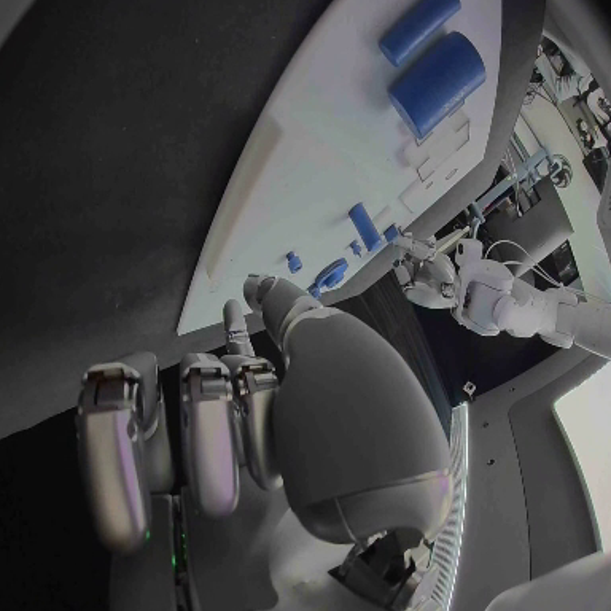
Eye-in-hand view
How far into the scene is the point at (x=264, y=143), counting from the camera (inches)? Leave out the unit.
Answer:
3.9
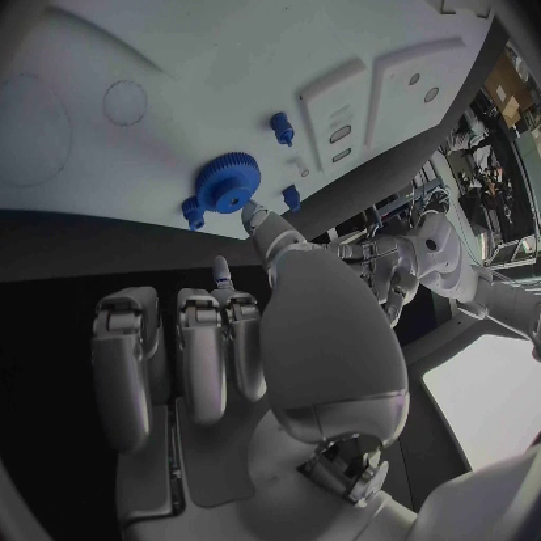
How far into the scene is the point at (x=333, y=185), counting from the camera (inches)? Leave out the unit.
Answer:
10.9
